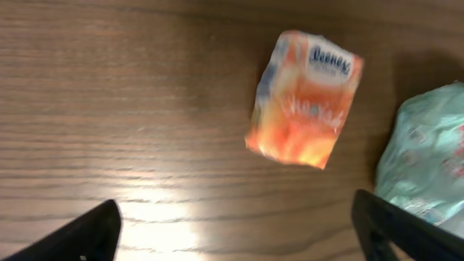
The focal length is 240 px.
Q1. Is the pale teal packet at 425,159 beyond where the jaws end up after a 30 millimeters advance along their pointing direction?
A1. yes

Q2. What's the move from fingertips to the small orange packet at 304,98, per gripper axis in millimeters?
A2. 43 millimeters to the right, 30 millimeters up and 60 millimeters forward in the gripper frame.

Q3. Please report the left/right offset of the pale teal packet at 425,159 from the gripper. In millimeters, please.
A3. Probably 128 millimeters to the right.

